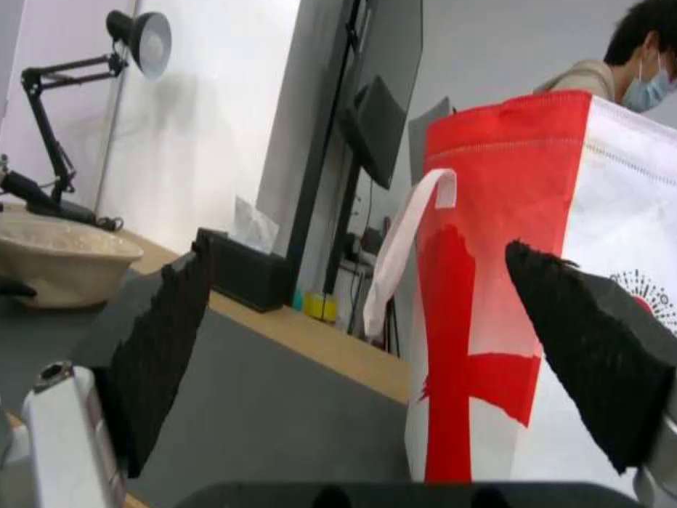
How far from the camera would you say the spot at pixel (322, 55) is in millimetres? 1164 millimetres
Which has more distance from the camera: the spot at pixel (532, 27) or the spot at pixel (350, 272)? The spot at pixel (532, 27)
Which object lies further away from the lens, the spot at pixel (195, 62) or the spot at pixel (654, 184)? The spot at pixel (195, 62)
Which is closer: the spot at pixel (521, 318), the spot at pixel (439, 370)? The spot at pixel (521, 318)
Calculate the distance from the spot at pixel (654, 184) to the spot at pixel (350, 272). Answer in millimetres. 1967 millimetres
